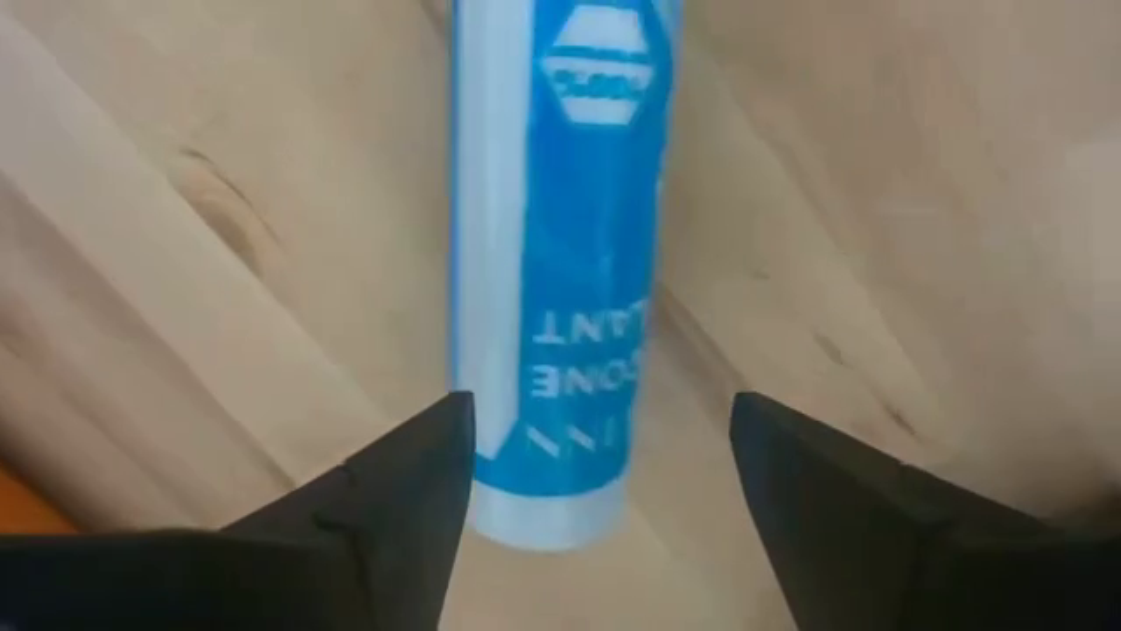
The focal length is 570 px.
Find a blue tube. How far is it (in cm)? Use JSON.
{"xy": [564, 263], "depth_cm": 11.7}
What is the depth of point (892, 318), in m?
0.159
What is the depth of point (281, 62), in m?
0.153
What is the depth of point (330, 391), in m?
0.188
